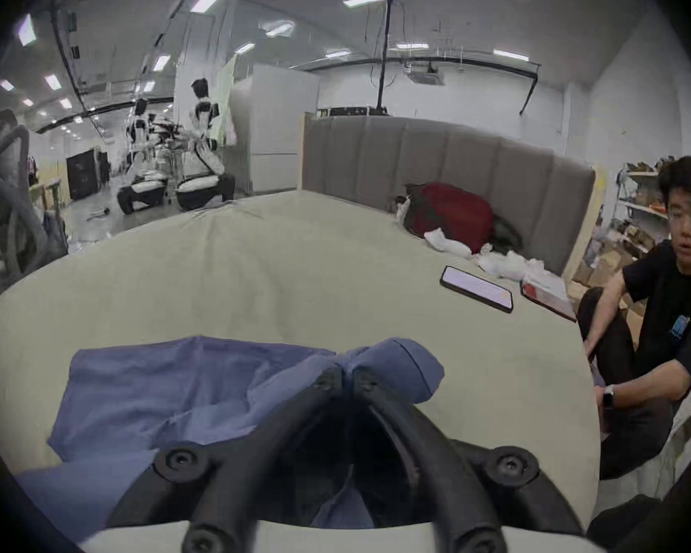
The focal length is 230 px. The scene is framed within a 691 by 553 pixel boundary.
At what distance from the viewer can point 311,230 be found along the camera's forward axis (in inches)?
22.79

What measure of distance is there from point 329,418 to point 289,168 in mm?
3290

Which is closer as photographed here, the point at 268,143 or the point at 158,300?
the point at 158,300

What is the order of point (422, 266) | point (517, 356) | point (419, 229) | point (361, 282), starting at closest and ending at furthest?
point (517, 356)
point (361, 282)
point (422, 266)
point (419, 229)

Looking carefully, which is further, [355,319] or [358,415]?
[355,319]

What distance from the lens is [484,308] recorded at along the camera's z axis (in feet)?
1.185

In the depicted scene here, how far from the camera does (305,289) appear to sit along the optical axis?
35.9cm

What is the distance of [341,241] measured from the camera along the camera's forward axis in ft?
1.755

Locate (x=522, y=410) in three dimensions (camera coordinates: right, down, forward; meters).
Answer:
(0.208, 0.159, 0.187)

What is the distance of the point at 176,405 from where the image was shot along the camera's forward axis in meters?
0.153

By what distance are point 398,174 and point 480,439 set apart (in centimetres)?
74.3

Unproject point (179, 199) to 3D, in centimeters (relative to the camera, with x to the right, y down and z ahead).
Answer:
(-186.0, -85.6, 204.6)

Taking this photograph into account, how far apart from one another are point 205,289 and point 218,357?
15.6cm

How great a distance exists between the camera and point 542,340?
0.946 feet

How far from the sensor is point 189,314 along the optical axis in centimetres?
27.2

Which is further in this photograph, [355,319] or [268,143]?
[268,143]

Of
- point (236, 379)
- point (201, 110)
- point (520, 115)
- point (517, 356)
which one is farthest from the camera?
point (520, 115)

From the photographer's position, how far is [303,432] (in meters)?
0.069

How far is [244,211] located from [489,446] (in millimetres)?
798

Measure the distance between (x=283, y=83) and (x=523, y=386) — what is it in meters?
3.346

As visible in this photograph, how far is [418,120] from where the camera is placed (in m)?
0.602

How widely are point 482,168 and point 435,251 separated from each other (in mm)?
302

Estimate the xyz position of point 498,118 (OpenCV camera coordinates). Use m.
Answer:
(3.564, -3.671, 3.699)
